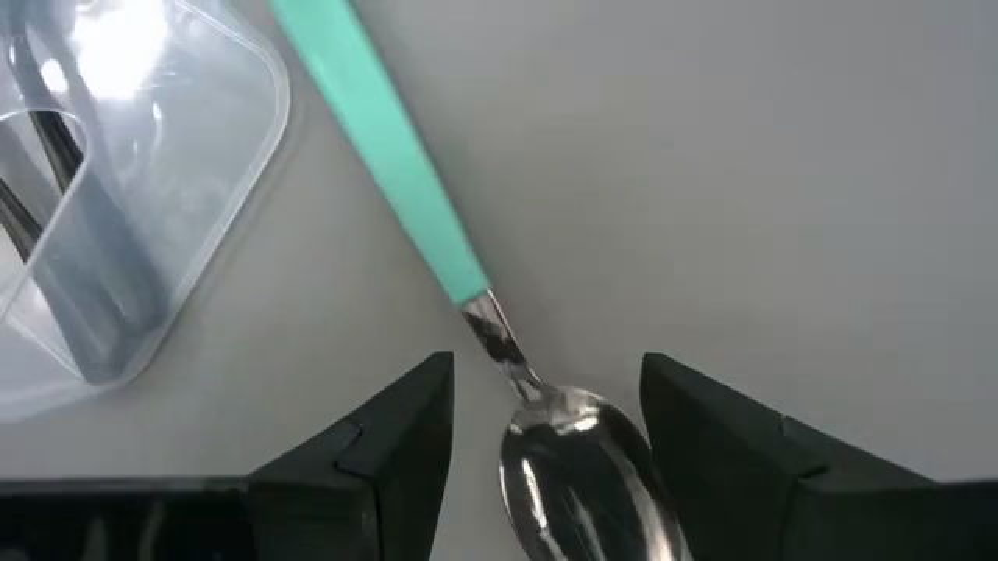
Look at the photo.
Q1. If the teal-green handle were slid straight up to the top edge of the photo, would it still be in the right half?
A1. no

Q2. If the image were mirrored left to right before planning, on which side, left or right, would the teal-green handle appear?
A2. right

